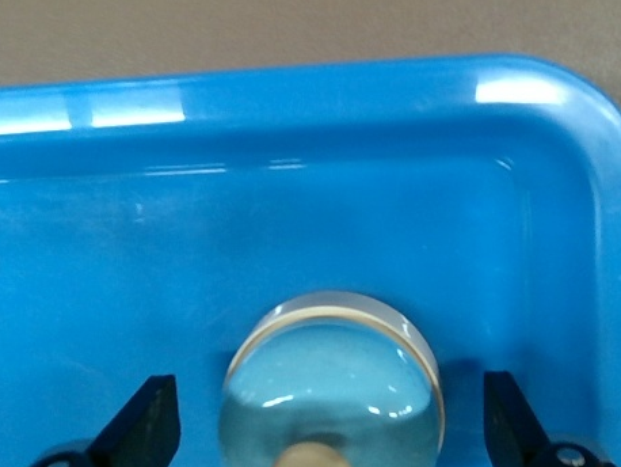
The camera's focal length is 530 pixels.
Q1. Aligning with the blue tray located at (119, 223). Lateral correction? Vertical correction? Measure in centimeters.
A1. The move is 6.4 centimetres to the left and 5.1 centimetres up.

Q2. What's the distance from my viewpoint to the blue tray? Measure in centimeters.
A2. Close to 15.9 centimetres.

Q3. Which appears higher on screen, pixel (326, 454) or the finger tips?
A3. The finger tips are higher in the image.

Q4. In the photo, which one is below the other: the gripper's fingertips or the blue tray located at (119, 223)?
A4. In the photo, the gripper's fingertips are below the blue tray located at (119, 223).

